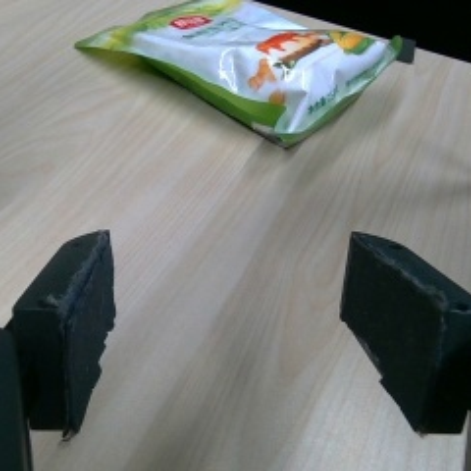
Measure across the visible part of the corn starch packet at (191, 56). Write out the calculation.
Physical span ≈ 19.6 cm
Edge pixels: (97, 34), (357, 96)
Span in the image = √((357 − 97)² + (96 − 34)²) = 267 px
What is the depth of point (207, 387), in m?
0.164
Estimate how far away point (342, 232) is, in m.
0.224
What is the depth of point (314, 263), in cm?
20.9
